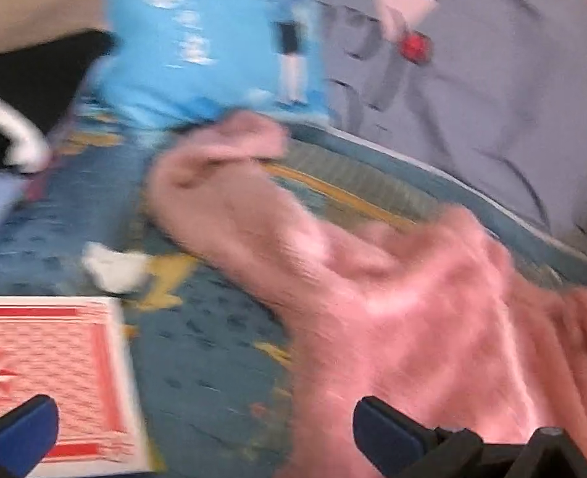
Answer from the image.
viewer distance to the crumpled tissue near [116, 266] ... 36.0 centimetres
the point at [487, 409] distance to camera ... 30.5 centimetres
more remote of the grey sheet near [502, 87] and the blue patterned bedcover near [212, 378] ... the grey sheet
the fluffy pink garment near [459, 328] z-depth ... 36.5 centimetres
